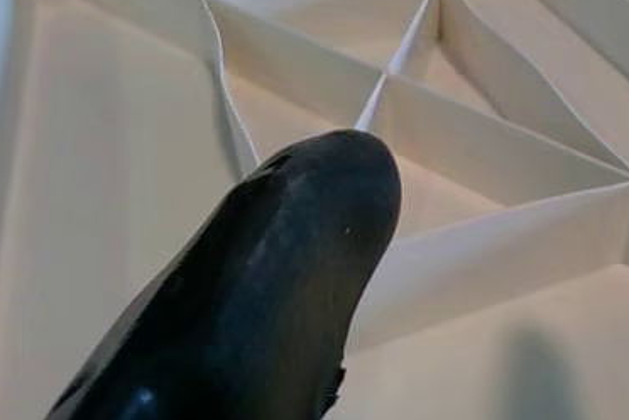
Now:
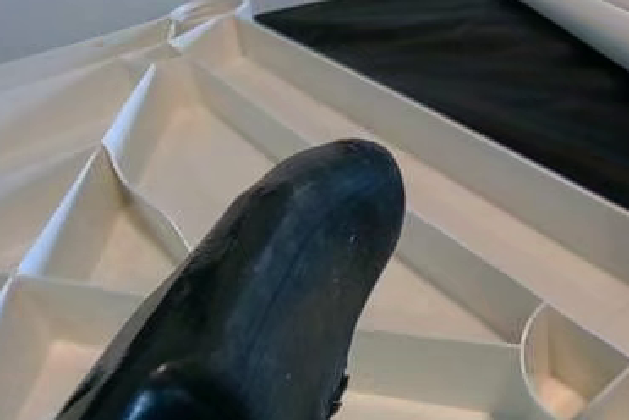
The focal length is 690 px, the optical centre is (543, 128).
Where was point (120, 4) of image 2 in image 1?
out of view
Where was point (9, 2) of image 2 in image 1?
out of view
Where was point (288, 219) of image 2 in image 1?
on the gripper
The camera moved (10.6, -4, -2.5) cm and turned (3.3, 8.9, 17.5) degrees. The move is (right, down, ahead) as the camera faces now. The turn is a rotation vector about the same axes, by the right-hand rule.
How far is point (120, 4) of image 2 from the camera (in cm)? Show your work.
In image 1: out of view, so can't triangulate
Estimated depth ≈ 59.1 cm
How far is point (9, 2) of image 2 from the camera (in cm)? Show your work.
In image 1: out of view, so can't triangulate
Estimated depth ≈ 53.5 cm
